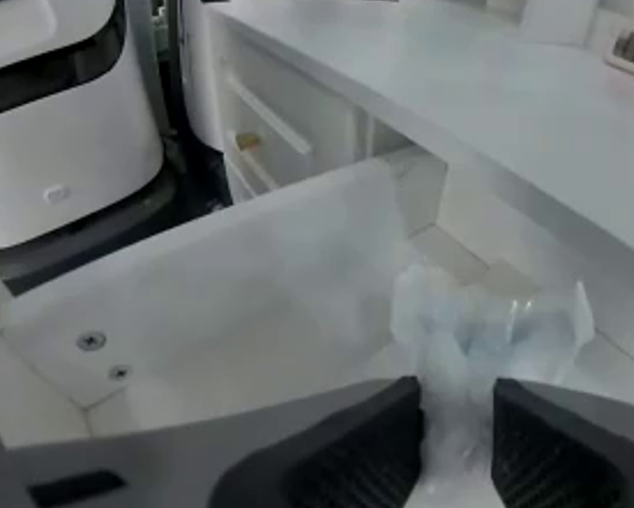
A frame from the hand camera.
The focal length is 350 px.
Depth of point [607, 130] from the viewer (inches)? 6.5 inches.
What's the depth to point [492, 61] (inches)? The camera is 10.4 inches from point [492, 61].
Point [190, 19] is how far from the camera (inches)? Roughly 38.4 inches.
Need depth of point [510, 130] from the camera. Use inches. Its depth is about 6.1 inches.
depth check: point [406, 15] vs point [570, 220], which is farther It would be point [406, 15].
